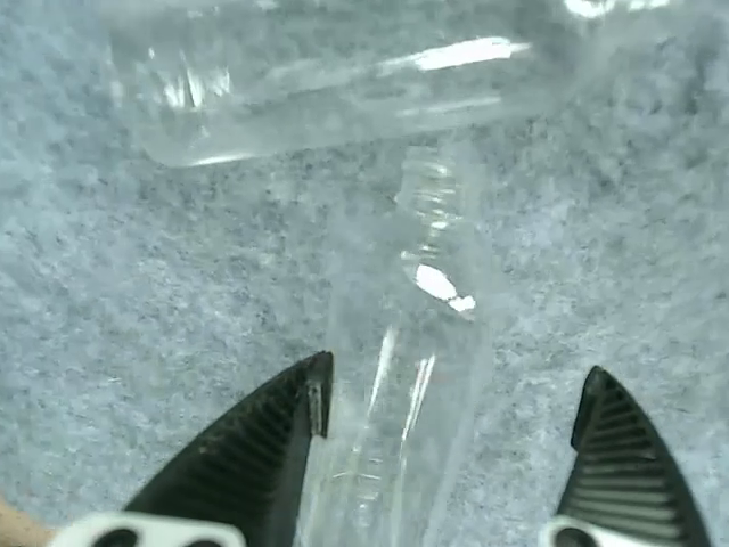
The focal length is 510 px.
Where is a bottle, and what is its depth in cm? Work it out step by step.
Position in the image: (221, 80)
Edge pixels: (111, 83), (578, 83)
Apparent span = 578 - 111 = 467 px
Actual span ~ 11.5 cm
Depth = focal length * actual span / apparent span = 510 * 11.5 / 467 = 12.6 cm
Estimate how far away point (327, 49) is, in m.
0.124
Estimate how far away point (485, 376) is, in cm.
15.4
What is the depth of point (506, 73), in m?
0.125
